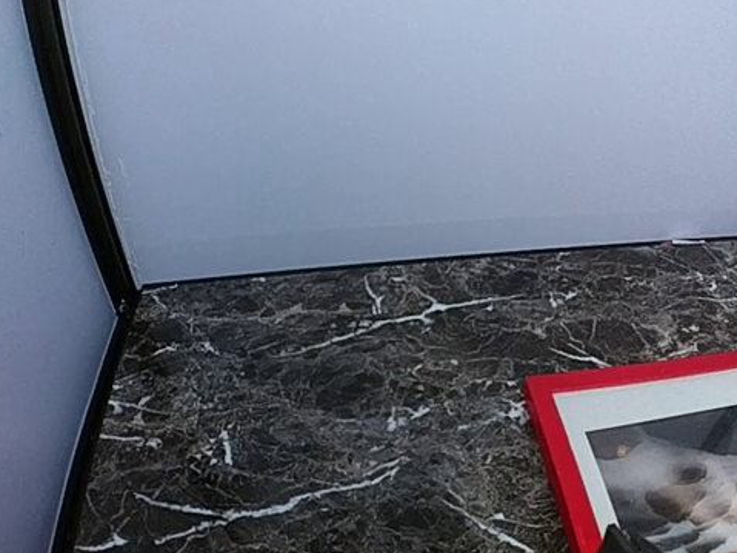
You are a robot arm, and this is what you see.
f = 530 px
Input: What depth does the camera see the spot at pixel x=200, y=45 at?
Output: approximately 50.0 centimeters
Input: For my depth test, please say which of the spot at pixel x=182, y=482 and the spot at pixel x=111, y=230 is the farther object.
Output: the spot at pixel x=111, y=230
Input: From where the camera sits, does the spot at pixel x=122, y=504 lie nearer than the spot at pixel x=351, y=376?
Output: yes
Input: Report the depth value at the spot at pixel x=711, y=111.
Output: approximately 59.5 centimeters
